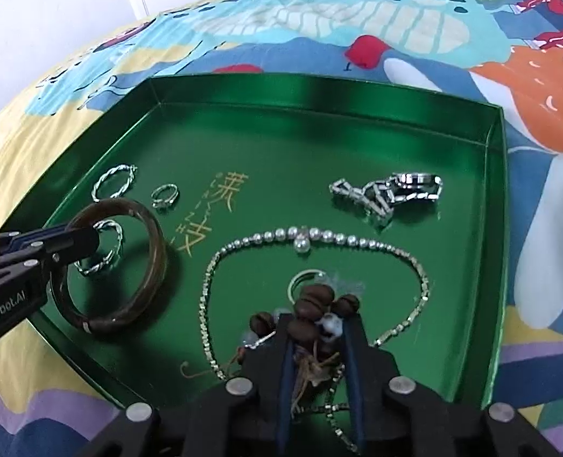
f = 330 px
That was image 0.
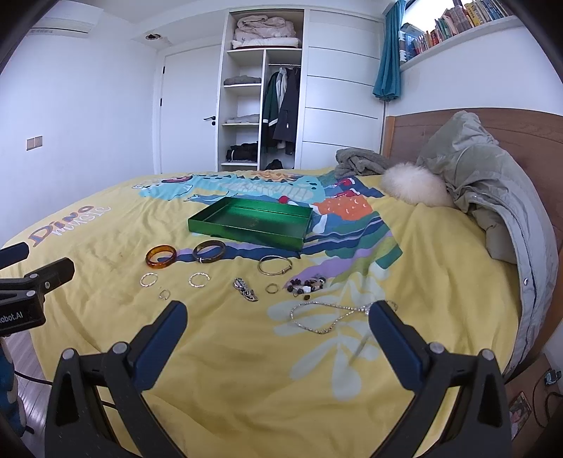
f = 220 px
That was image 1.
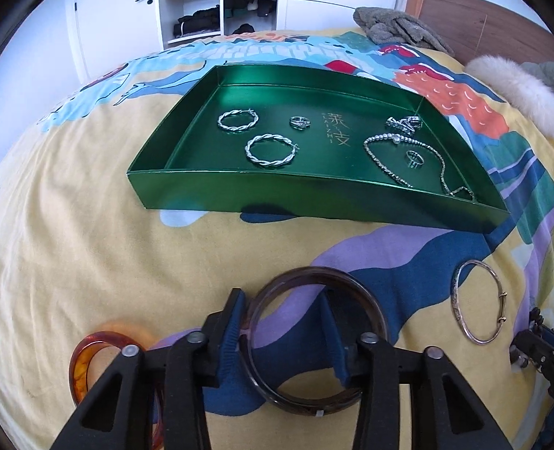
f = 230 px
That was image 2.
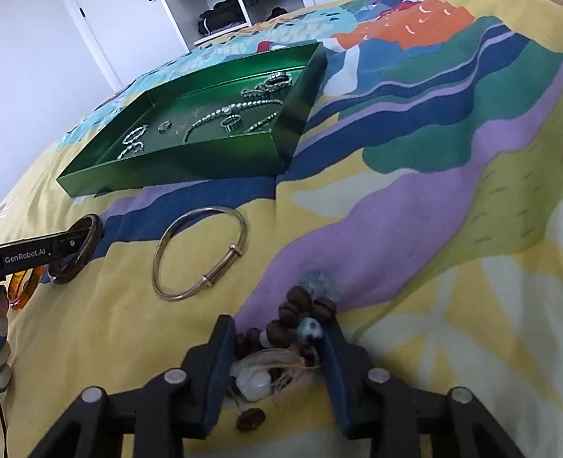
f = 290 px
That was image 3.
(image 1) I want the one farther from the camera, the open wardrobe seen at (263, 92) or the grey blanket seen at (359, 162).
The open wardrobe

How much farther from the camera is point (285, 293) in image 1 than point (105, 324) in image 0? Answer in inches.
8.4 inches

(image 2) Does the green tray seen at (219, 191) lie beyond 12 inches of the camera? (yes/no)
No

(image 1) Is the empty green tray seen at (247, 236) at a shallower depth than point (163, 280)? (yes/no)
No

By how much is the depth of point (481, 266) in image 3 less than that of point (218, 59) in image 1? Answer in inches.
67.8 inches

